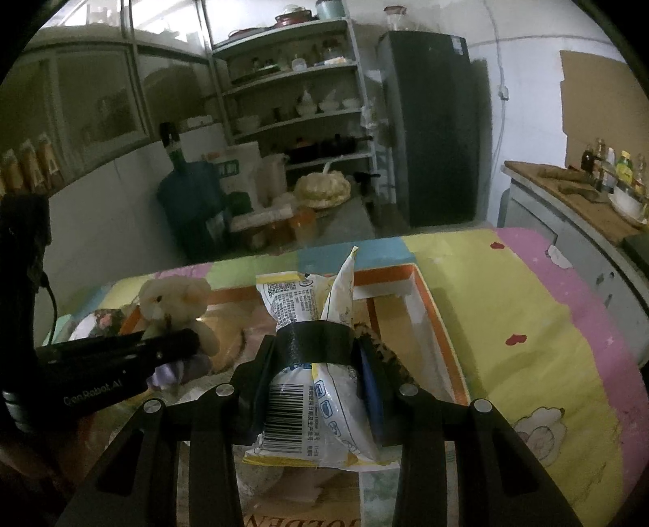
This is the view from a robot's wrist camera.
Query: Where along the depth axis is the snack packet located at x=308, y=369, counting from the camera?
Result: 93 millimetres
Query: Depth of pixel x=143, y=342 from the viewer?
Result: 121 millimetres
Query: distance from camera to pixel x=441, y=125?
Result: 1293 millimetres
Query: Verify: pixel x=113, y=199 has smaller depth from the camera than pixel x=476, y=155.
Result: yes
